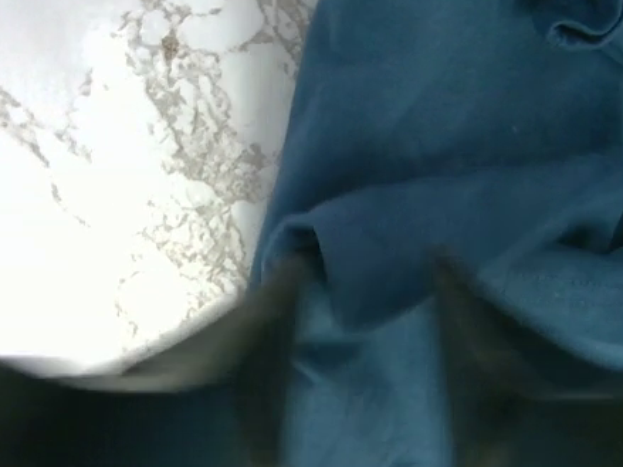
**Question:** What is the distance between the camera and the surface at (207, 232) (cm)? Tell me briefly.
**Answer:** Looks like 18.1 centimetres.

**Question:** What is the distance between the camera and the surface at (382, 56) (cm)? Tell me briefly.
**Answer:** Looks like 14.3 centimetres.

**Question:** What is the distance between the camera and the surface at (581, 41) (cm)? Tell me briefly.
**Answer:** Looks like 13.7 centimetres.

